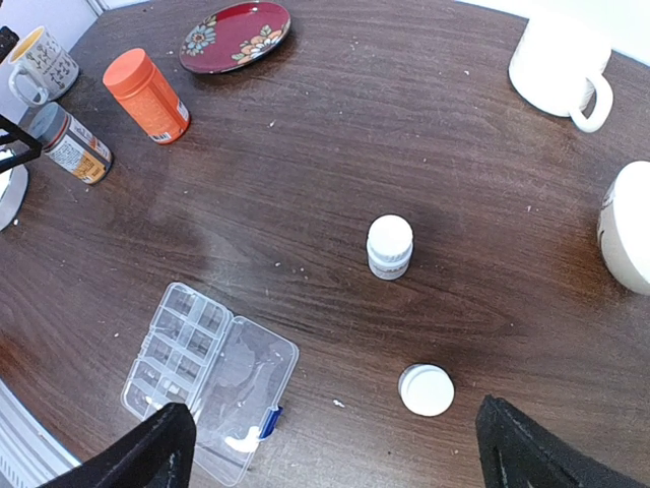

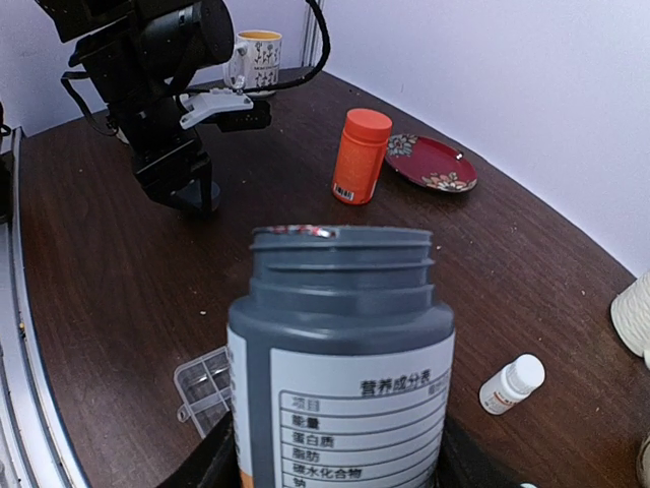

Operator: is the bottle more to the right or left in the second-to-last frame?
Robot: left
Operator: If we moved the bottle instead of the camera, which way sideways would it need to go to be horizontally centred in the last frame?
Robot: left
